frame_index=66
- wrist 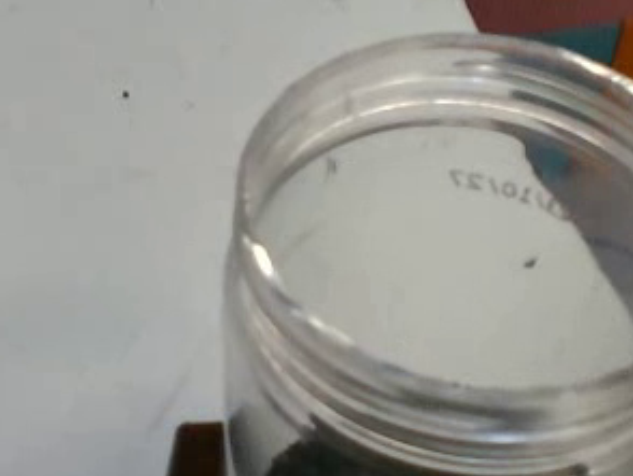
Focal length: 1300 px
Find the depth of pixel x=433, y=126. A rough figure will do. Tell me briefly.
Close to 0.18 m.
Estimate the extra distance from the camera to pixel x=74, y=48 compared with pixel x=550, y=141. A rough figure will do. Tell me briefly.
Roughly 0.26 m farther from the camera.
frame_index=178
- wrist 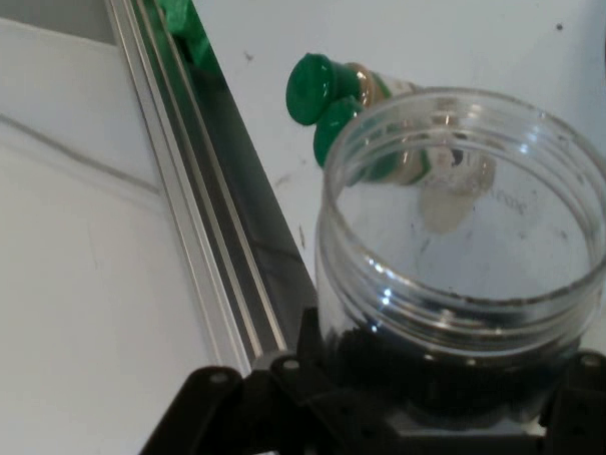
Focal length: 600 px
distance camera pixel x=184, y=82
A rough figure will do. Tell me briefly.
About 0.76 m.
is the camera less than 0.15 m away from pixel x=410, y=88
Nope.
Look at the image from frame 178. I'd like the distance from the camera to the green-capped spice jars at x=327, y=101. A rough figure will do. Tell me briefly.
Maybe 0.30 m.
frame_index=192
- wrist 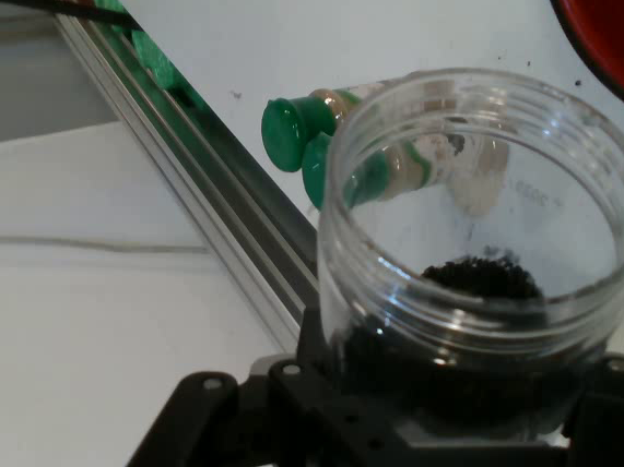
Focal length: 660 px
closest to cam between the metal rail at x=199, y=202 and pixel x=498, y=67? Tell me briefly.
pixel x=498, y=67
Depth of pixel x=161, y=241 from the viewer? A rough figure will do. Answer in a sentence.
Pixel x=161, y=241 sits about 0.74 m away.
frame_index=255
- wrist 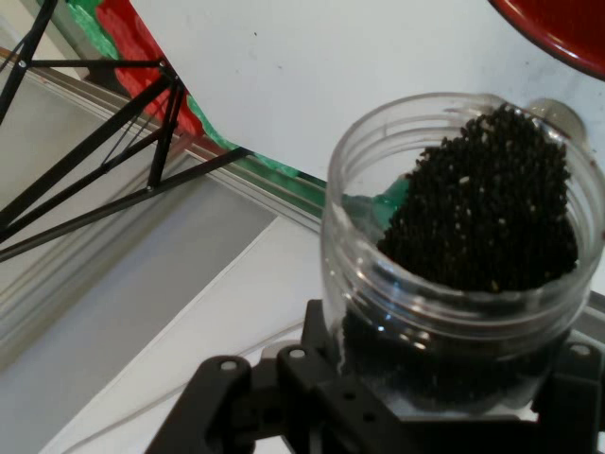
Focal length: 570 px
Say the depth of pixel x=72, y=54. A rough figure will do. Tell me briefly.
Roughly 1.18 m.
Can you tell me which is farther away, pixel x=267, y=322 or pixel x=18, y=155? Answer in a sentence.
Pixel x=18, y=155 is further.
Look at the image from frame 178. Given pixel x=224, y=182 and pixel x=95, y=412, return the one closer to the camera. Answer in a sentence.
Pixel x=95, y=412 is closer.
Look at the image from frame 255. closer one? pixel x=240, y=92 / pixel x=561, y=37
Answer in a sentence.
It looks like pixel x=561, y=37 is nearer.
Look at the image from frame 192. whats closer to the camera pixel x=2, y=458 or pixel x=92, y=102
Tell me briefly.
Going with pixel x=2, y=458.
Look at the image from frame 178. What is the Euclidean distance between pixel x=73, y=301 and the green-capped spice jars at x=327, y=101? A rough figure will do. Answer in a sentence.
It's about 0.37 m.
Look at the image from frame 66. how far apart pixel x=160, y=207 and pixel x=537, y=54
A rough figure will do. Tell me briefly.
Estimated: 0.23 m.
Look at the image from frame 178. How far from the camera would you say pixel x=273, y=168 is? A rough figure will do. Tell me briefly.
0.50 m from the camera.
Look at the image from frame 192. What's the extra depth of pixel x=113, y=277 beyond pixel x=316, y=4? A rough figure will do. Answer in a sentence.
My estimate is 0.26 m.
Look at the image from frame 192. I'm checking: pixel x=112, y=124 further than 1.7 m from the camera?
Nope.
